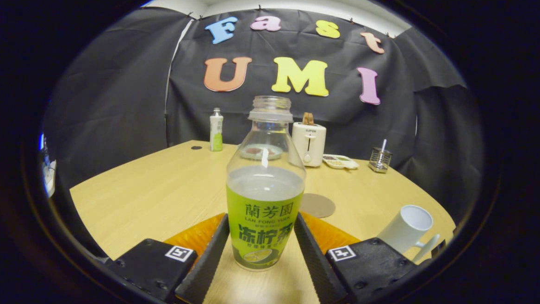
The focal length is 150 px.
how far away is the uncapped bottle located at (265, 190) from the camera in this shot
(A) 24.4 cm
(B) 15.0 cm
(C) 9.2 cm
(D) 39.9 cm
(C) 9.2 cm
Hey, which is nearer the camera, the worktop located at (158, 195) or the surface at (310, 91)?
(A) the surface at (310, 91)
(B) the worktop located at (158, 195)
(B) the worktop located at (158, 195)
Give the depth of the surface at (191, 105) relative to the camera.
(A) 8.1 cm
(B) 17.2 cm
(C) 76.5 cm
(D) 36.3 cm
(C) 76.5 cm
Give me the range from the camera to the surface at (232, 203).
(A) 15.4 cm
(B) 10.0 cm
(B) 10.0 cm
